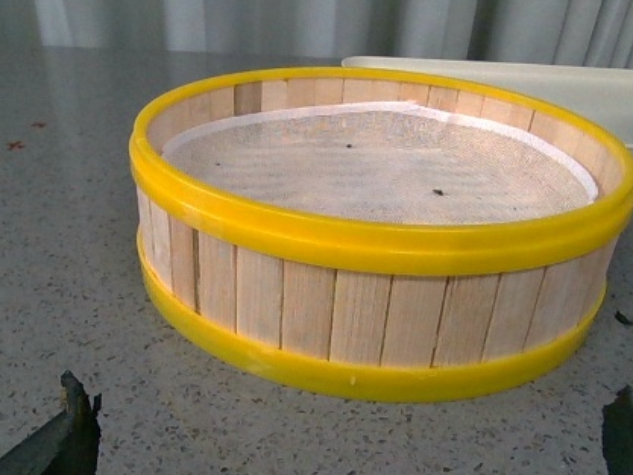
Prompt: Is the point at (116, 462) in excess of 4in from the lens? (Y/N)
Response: Y

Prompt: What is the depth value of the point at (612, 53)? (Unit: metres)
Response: Approx. 0.752m

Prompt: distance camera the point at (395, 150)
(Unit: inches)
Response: Approx. 14.3in

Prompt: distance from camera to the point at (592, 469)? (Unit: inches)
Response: Approx. 7.5in

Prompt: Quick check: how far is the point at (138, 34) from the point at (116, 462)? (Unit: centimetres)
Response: Approx. 66.3cm

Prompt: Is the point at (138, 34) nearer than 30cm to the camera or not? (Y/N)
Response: N

